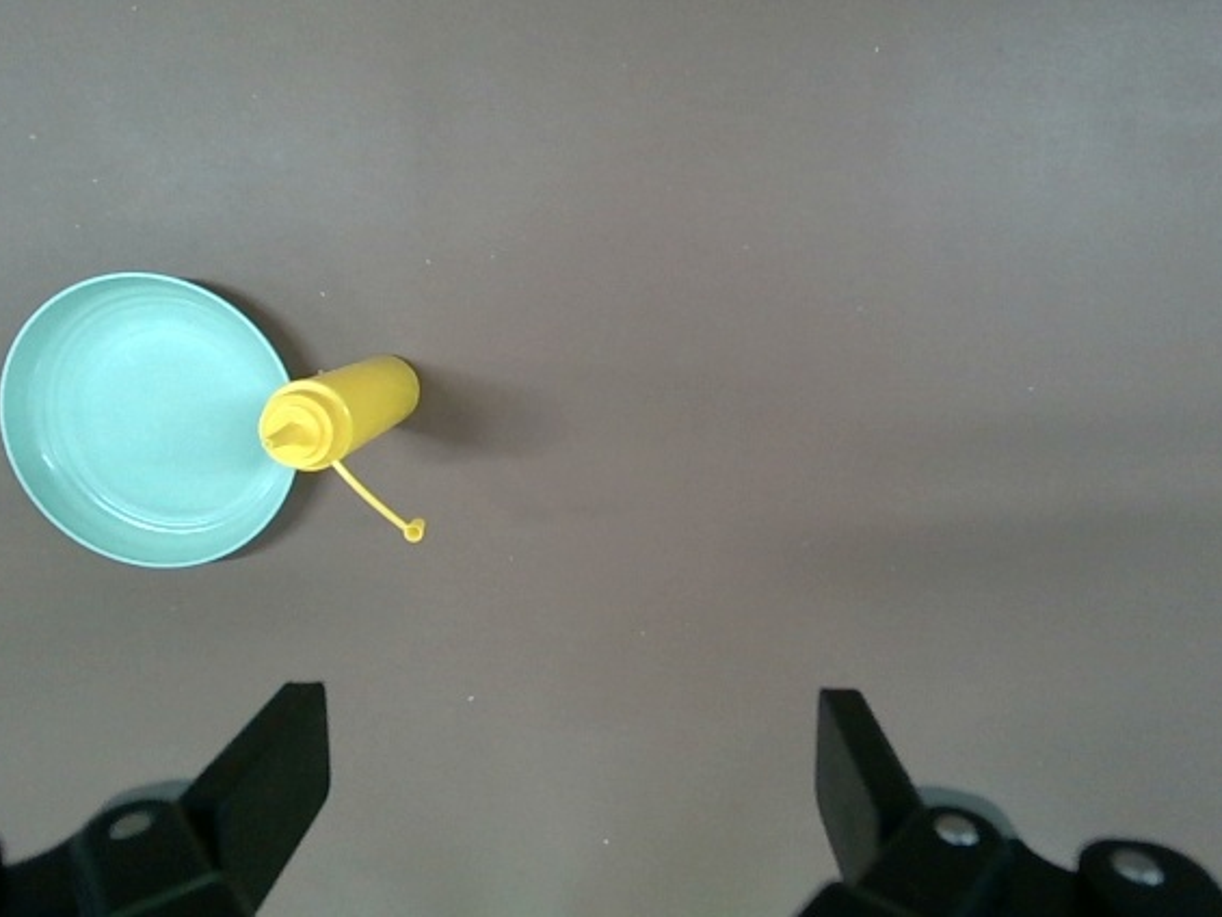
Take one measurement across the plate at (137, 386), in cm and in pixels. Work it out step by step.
Actual span ~ 19.8 cm
Opposite edges: (135, 272), (154, 568)
Apparent span = sqrt((154 - 135)**2 + (568 - 272)**2) = 297 px
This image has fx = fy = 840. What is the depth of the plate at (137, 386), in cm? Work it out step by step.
Distance from the camera = focal length * actual span / apparent span = 840 * 19.8 / 297 = 56.0 cm
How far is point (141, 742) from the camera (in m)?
0.616
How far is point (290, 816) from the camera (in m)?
0.135
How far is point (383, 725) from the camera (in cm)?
61.1
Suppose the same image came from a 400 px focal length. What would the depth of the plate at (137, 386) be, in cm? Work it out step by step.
Distance from the camera = focal length * actual span / apparent span = 400 * 19.8 / 297 = 26.7 cm
